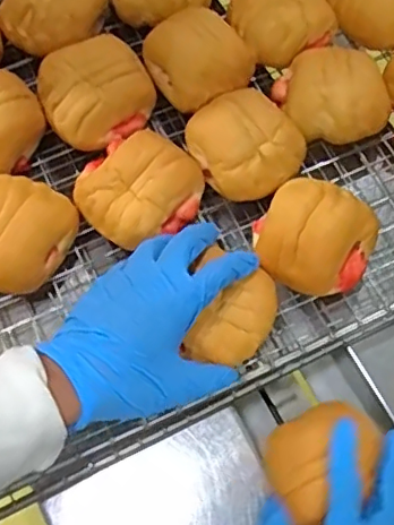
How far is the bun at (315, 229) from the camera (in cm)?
50.2
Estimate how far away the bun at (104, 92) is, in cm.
53.3
